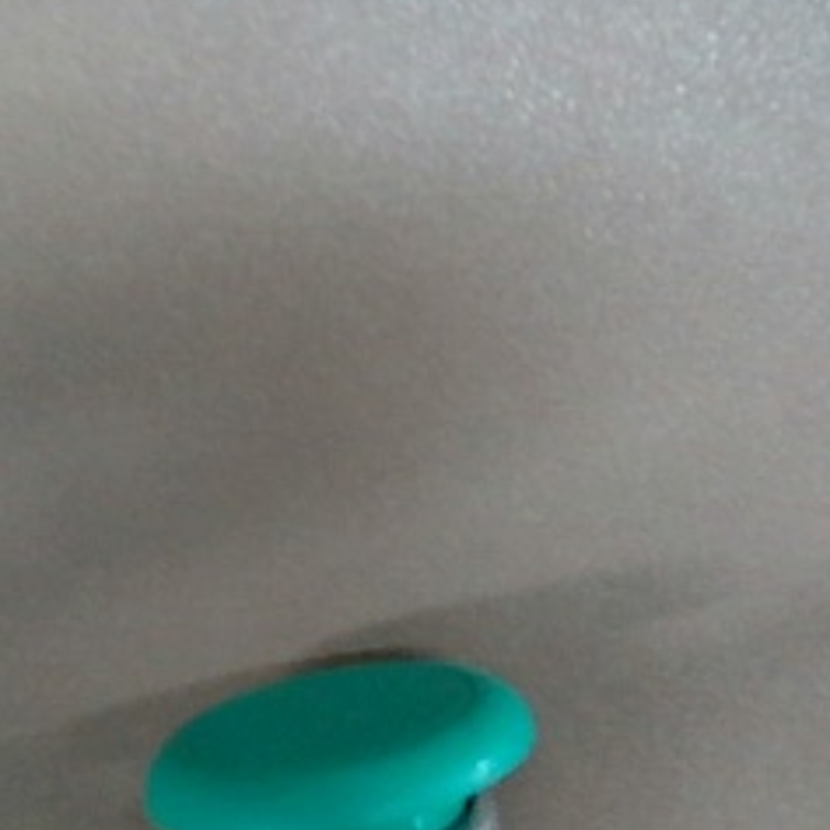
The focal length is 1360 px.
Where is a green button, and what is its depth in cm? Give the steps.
Position in the image: (341, 772)
Edge pixels: (148, 773), (506, 773)
Size in pixels = 506 − 148 = 358 px
Real size ≈ 3.4 cm
Depth = focal length × real size ÷ size in pixels = 1360 × 3.4 ÷ 358 = 12.9 cm
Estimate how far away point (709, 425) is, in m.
0.145
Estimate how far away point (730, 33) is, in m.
0.135
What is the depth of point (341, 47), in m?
0.131
